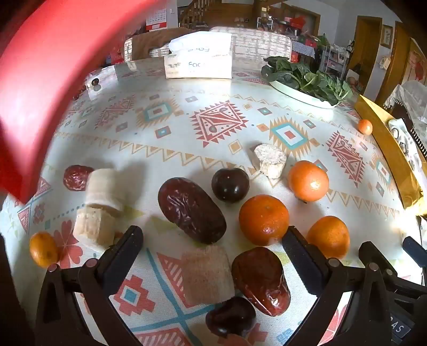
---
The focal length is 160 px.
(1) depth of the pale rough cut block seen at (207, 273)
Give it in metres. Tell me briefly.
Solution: Roughly 0.075 m.
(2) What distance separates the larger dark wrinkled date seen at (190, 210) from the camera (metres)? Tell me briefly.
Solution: Depth: 0.094 m.
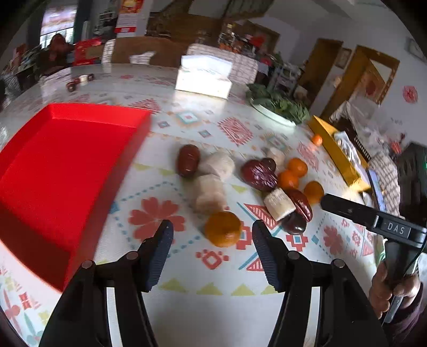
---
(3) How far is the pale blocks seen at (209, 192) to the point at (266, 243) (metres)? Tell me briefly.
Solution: Estimated: 0.076 m.
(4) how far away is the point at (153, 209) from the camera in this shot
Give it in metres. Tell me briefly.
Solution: Approximately 0.154 m.
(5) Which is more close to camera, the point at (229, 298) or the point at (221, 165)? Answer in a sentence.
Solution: The point at (229, 298) is closer.
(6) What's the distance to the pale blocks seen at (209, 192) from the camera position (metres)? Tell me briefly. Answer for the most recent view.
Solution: Looks like 0.148 m.
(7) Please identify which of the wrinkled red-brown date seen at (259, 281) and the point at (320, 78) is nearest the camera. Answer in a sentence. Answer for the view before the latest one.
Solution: The wrinkled red-brown date seen at (259, 281) is in front.
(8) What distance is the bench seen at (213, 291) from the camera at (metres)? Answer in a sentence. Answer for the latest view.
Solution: Its depth is about 0.118 m.
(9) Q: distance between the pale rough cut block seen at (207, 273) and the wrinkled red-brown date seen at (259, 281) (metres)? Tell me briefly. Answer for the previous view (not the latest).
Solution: Somewhere around 0.028 m.
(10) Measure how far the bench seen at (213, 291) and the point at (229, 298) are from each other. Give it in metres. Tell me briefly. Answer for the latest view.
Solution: About 0.016 m apart.
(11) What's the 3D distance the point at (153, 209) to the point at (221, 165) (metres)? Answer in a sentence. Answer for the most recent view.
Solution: I get 0.086 m.
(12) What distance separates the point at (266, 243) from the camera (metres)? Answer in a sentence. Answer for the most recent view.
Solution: It's 0.083 m away.
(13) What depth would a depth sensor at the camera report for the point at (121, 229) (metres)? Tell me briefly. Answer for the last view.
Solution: Roughly 0.130 m from the viewpoint.
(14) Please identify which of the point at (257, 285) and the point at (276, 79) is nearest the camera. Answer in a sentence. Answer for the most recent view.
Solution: The point at (257, 285) is closer to the camera.
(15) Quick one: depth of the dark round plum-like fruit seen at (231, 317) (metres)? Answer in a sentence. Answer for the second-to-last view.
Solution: The depth is 0.064 m.
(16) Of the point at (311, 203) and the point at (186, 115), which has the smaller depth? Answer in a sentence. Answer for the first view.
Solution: The point at (311, 203) is in front.
